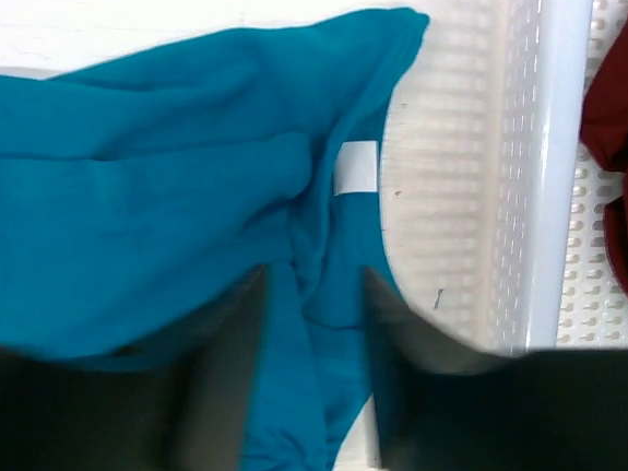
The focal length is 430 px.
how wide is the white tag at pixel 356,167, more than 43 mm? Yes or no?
no
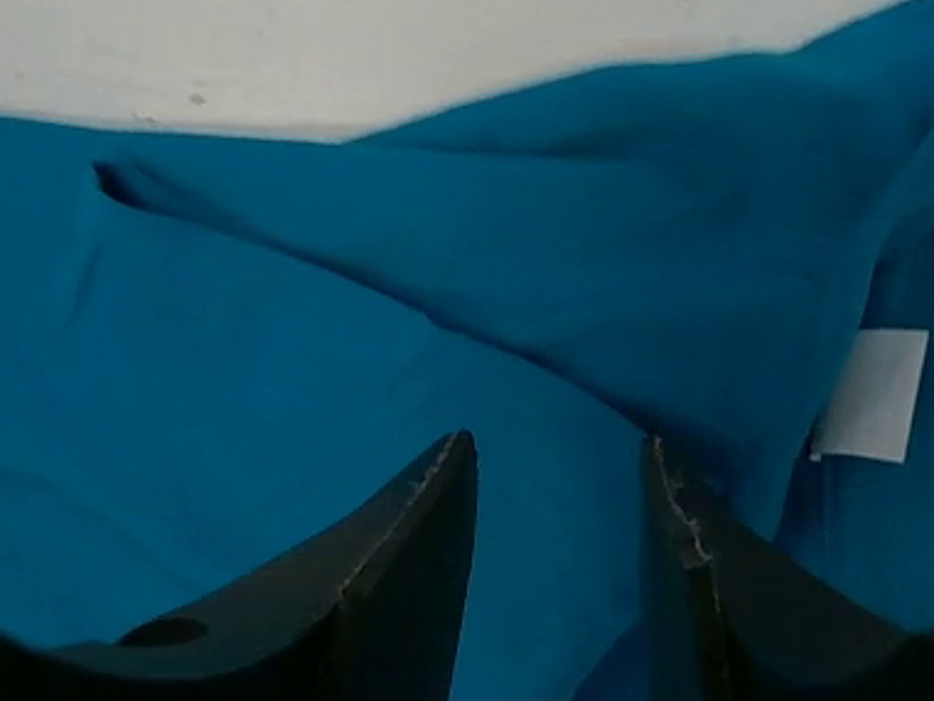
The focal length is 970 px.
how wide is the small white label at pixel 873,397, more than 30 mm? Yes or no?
no
